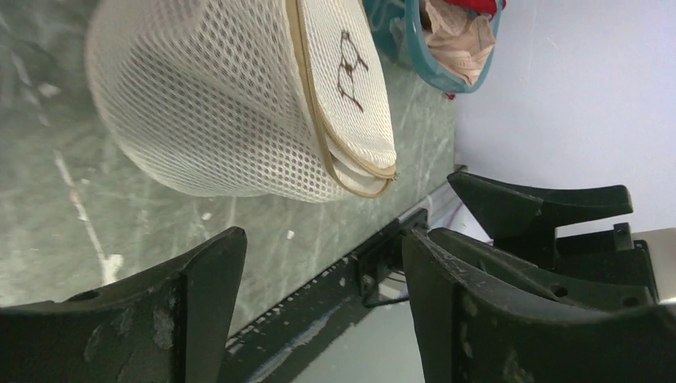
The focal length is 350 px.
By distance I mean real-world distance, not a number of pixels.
Can you measure the point at (x=245, y=172) to the point at (x=662, y=234)?
11.3 in
Can you measure the point at (x=510, y=96) to the point at (x=48, y=265)?
26.7 in
Can you measure the point at (x=672, y=139) to the point at (x=423, y=66)?
16.1 in
The point at (x=662, y=234) and the point at (x=672, y=139): which one is nearer to the camera?
the point at (x=662, y=234)
The point at (x=423, y=66) vs the point at (x=245, y=172), which is nearer the lens?
the point at (x=245, y=172)
